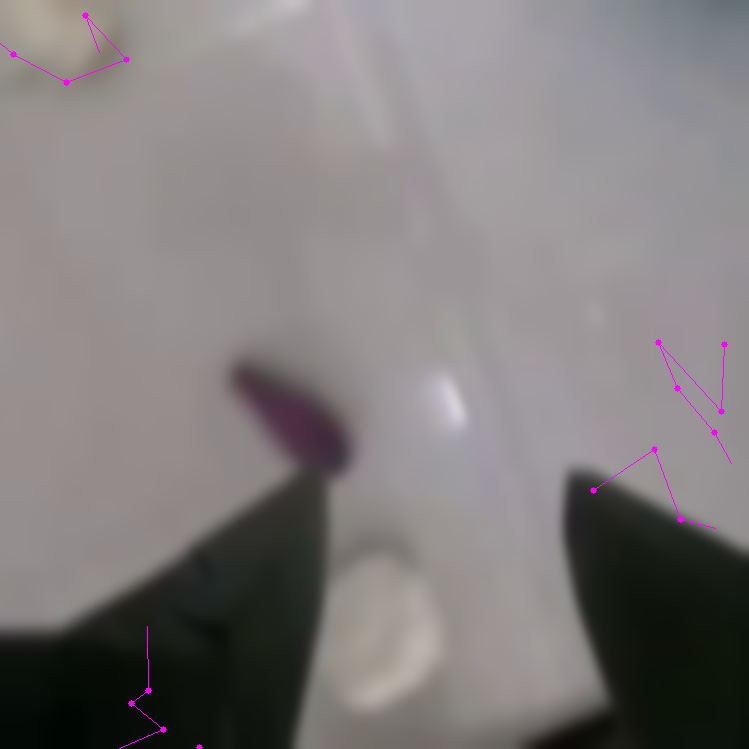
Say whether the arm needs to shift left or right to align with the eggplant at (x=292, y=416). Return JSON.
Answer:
{"value": "left"}
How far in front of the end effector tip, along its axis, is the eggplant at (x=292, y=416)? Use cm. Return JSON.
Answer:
{"value_cm": 13.5}
